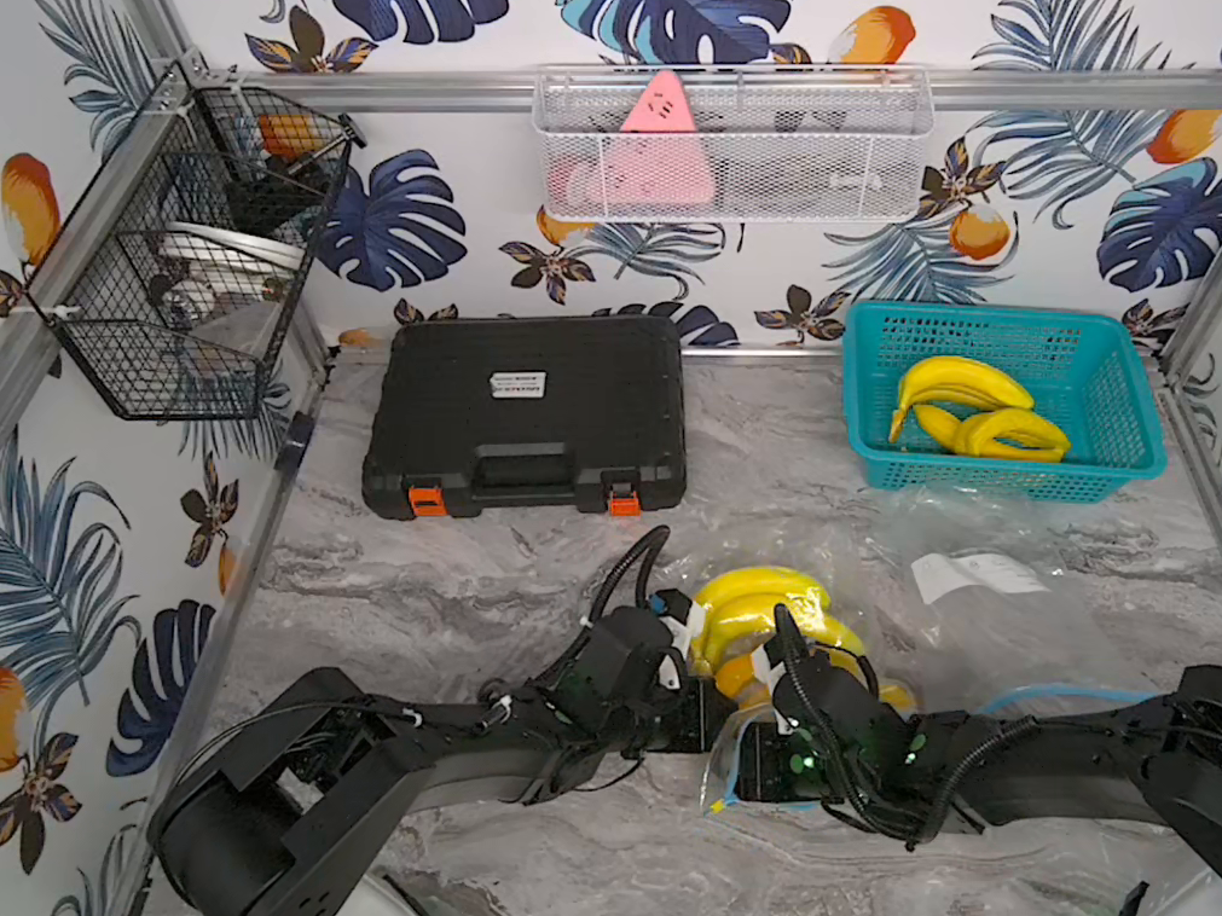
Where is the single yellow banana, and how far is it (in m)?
(1005, 432), 1.054 m
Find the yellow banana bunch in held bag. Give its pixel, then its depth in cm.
(953, 380), 110.7 cm
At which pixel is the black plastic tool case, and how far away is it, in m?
(537, 417), 1.082 m
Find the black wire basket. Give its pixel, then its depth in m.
(221, 226), 0.824 m
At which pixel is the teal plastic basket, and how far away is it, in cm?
(1082, 372), 116.9 cm
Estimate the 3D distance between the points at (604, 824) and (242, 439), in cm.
64.4
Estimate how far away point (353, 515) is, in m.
1.07
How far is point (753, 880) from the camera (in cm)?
82.1
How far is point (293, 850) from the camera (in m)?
0.45
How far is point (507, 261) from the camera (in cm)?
116.7
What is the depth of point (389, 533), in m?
1.06
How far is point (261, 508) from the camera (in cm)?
113.5
